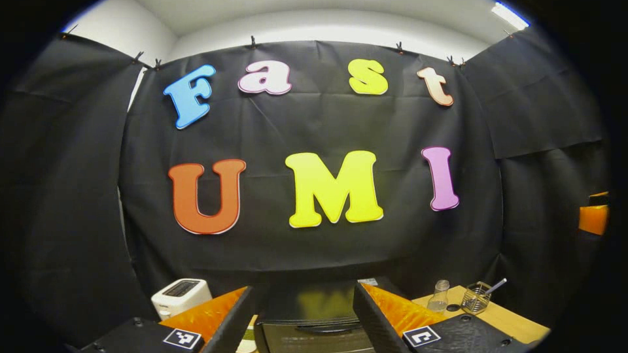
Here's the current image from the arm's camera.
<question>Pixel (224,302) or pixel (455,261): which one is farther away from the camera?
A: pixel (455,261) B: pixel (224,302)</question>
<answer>A</answer>
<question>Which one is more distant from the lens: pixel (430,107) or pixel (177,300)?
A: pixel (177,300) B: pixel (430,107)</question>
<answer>B</answer>
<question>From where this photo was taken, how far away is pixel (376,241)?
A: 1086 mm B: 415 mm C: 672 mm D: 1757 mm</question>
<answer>C</answer>
